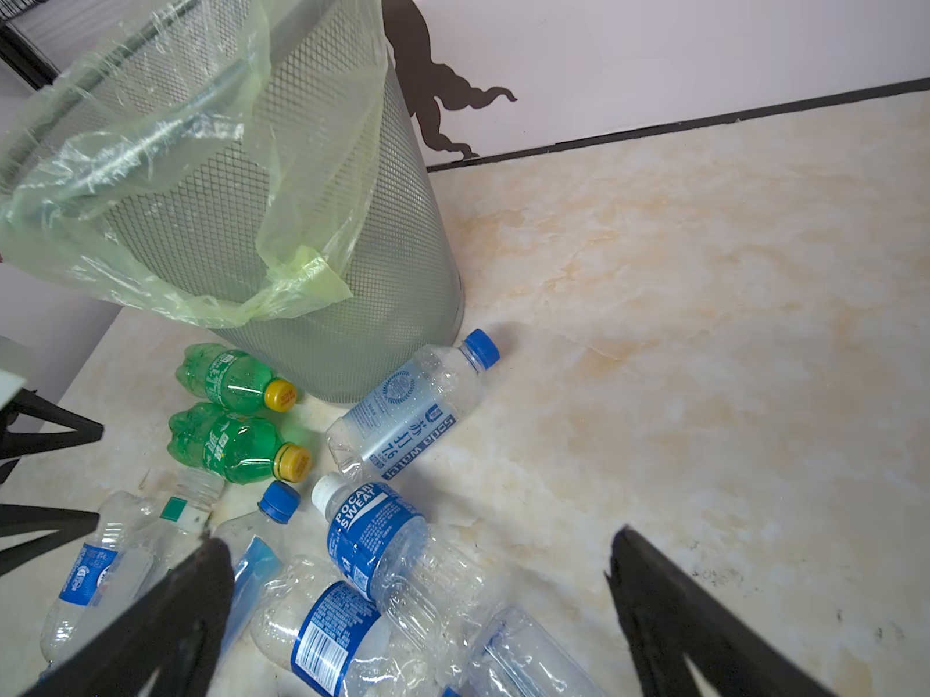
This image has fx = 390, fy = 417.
[request] Figure out the distance from the fingertips to the bottles seen at x=403, y=416. I need it in centimeters. Format: JSON
[reply] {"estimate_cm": 22.1}
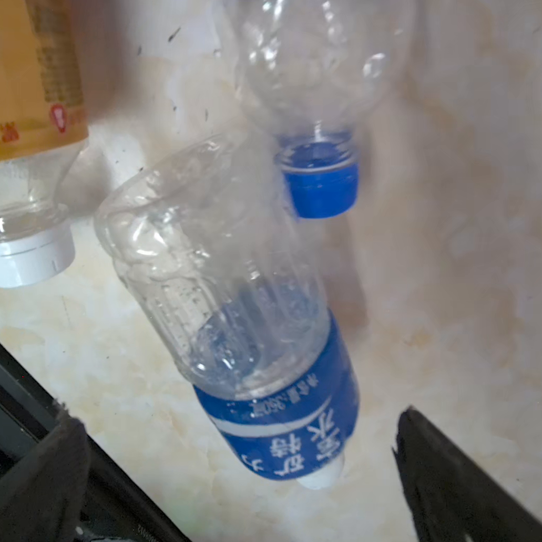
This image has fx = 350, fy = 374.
[request] Figure out the distance from the fingertips to the white-capped bottle seen at x=225, y=313. I need it in centimeters. Format: JSON
[reply] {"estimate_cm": 3.1}
